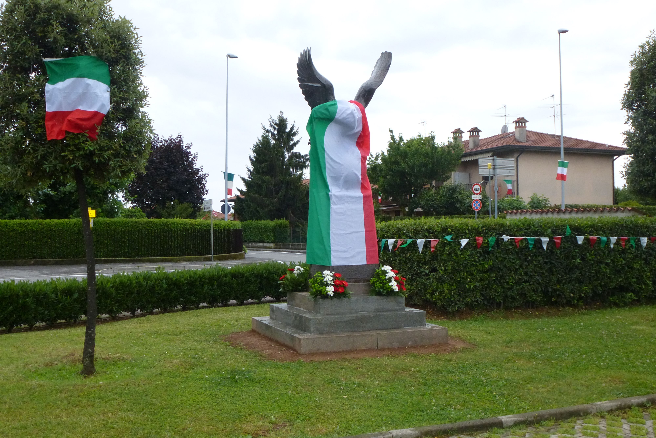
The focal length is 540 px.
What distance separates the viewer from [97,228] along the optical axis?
25375mm

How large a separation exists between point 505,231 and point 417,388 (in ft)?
21.1

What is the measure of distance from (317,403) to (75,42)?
4867mm

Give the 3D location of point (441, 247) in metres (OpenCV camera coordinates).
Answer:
(2.34, 0.59, 11.12)

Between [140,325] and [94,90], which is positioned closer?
[94,90]

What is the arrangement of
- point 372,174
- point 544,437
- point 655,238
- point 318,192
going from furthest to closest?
1. point 372,174
2. point 655,238
3. point 318,192
4. point 544,437

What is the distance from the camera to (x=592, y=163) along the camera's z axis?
37.3 m

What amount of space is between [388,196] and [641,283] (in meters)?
25.6

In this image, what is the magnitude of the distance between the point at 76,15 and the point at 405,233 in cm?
780

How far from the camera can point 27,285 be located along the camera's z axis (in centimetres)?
977

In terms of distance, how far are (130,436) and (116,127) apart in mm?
3596

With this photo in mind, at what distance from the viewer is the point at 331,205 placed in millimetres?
8469

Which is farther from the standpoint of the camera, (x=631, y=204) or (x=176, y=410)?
(x=631, y=204)

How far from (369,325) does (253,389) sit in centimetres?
267

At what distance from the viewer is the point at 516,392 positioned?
5770mm

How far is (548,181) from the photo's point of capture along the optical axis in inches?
1425

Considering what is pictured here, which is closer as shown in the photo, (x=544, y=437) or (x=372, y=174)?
(x=544, y=437)

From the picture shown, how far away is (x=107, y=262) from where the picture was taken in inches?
994

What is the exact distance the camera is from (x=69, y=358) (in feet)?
23.1

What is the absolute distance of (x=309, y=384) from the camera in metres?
6.00

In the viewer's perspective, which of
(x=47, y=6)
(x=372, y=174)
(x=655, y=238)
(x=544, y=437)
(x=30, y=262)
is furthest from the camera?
(x=372, y=174)

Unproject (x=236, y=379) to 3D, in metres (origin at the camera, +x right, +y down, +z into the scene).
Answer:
(-1.04, 1.82, 6.11)

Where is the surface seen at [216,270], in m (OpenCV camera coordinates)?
(-2.62, 1.21, 12.72)
